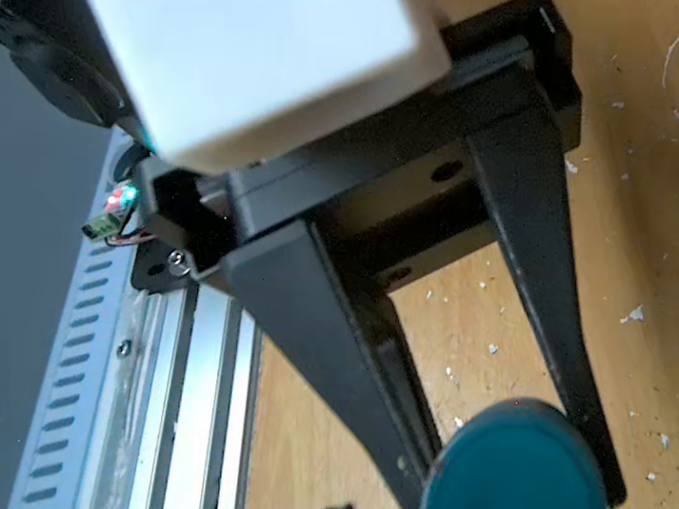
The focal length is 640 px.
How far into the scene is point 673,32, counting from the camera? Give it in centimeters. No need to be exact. about 33 centimeters
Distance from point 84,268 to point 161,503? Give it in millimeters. about 163 millimeters
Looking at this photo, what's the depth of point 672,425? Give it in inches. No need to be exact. about 10 inches
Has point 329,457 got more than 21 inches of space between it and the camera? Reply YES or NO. NO
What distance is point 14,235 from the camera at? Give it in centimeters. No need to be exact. about 52 centimeters
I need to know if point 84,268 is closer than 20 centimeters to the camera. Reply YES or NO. NO
